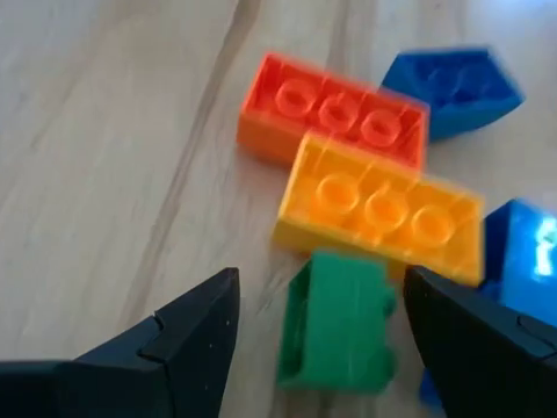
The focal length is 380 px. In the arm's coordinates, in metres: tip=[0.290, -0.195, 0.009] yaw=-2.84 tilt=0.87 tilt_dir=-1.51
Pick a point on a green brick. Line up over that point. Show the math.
Green brick: at (335, 322)
Going straight down, the gripper lands at: (321, 278)
Error right in the image: about -0.003 m
Error up in the image: about -0.016 m
Image right, in the arm's axes = (cos(yaw), sin(yaw)) = (cos(-2.84), sin(-2.84)) = (-0.955, -0.297)
Image up, in the arm's axes = (-sin(yaw), cos(yaw)) = (0.297, -0.955)
Move = error right * image right + error up * image up = -0.003 * (-0.955, -0.297) + (-0.016) * (0.297, -0.955) = (-0.002, 0.016) m
New position = tip + move = (0.290, -0.195) + (-0.002, 0.016) = (0.288, -0.179) m
Length of the move = sqrt((-0.002)^2 + 0.016^2) = 0.016 m
Lined up before the move (within 0.02 m)? 0.016 < 0.02, so yes
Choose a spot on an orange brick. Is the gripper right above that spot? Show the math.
Orange brick: at (332, 113)
Going straight down, the gripper lands at: (321, 278)
Error right in the image: about 0.005 m
Error up in the image: about 0.058 m
Image right, in the arm's axes = (cos(yaw), sin(yaw)) = (cos(-2.84), sin(-2.84)) = (-0.955, -0.297)
Image up, in the arm's axes = (-sin(yaw), cos(yaw)) = (0.297, -0.955)
Move = error right * image right + error up * image up = 0.005 * (-0.955, -0.297) + 0.058 * (0.297, -0.955) = (0.012, -0.057) m
New position = tip + move = (0.290, -0.195) + (0.012, -0.057) = (0.302, -0.252) m
Length of the move = sqrt(0.012^2 + (-0.057)^2) = 0.058 m
Lined up (within 0.02 m)? 0.058 >= 0.02, so no
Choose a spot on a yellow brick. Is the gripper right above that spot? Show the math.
Yellow brick: at (381, 217)
Going straight down, the gripper lands at: (321, 278)
Error right in the image: about 0.017 m
Error up in the image: about 0.018 m
Image right, in the arm's axes = (cos(yaw), sin(yaw)) = (cos(-2.84), sin(-2.84)) = (-0.955, -0.297)
Image up, in the arm's axes = (-sin(yaw), cos(yaw)) = (0.297, -0.955)
Move = error right * image right + error up * image up = 0.017 * (-0.955, -0.297) + 0.018 * (0.297, -0.955) = (-0.011, -0.022) m
New position = tip + move = (0.290, -0.195) + (-0.011, -0.022) = (0.279, -0.217) m
Length of the move = sqrt((-0.011)^2 + (-0.022)^2) = 0.025 m
Lined up (within 0.02 m)? 0.025 >= 0.02, so no
